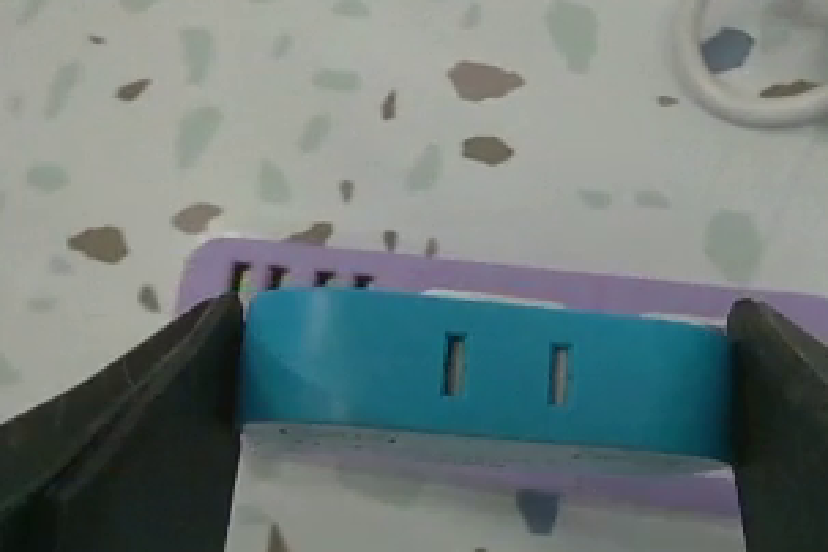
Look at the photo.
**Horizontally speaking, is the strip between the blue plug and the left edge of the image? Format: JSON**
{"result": "no"}

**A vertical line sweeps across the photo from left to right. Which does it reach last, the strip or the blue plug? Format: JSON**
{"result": "the strip"}

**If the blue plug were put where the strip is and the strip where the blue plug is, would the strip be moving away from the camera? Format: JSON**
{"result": "no"}

